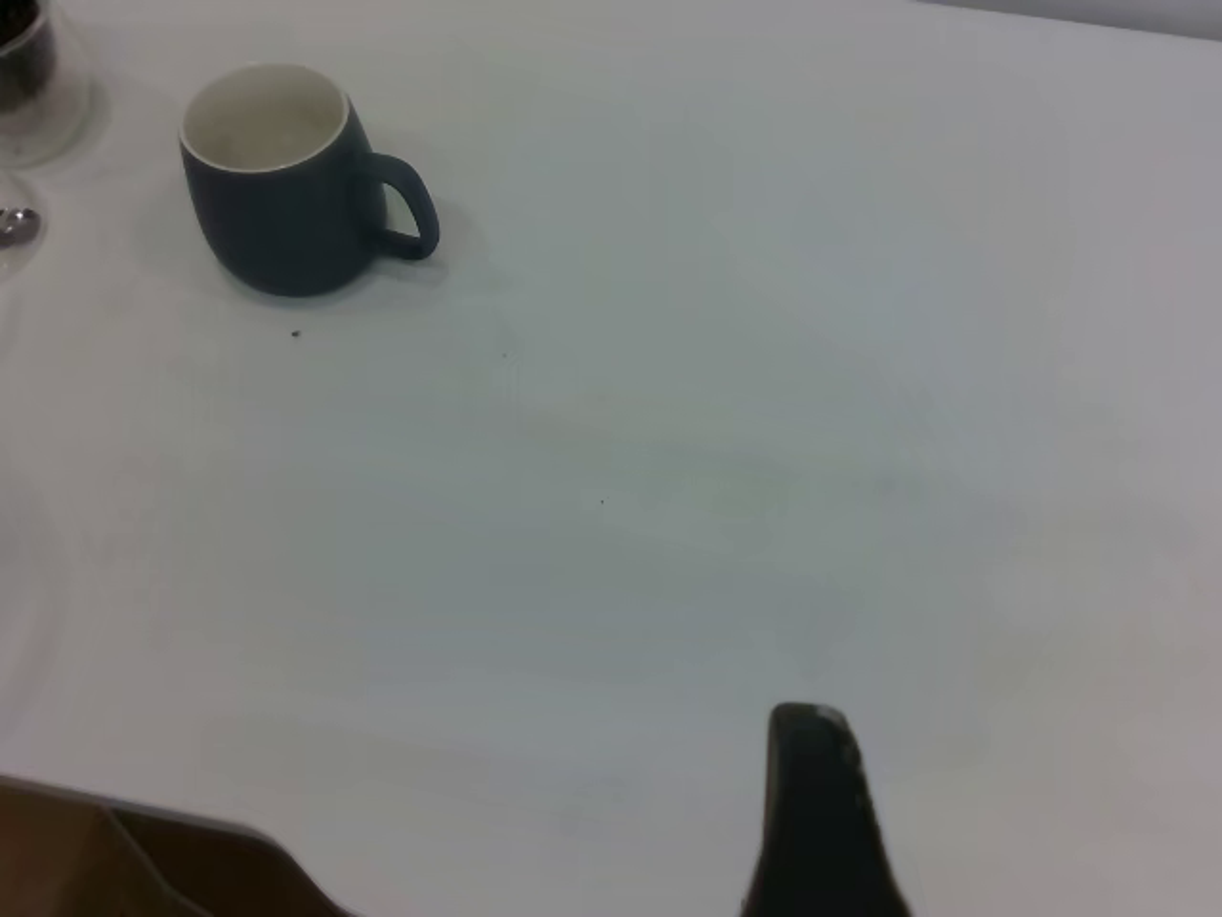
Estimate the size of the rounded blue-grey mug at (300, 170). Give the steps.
True size ≈ 11.2 cm
Edges: (263, 66), (342, 287)
Size in pixels = √((342 − 263)² + (287 − 66)²) = 235 px
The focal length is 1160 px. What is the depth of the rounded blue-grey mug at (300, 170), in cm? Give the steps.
Depth = focal length × true size ÷ size in pixels = 1160 × 11.2 ÷ 235 = 55.3 cm
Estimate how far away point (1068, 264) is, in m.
0.617
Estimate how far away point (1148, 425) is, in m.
0.562
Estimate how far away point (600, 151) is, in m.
0.666
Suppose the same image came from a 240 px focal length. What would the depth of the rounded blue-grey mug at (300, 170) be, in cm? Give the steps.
Depth = focal length × true size ÷ size in pixels = 240 × 11.2 ÷ 235 = 11.4 cm
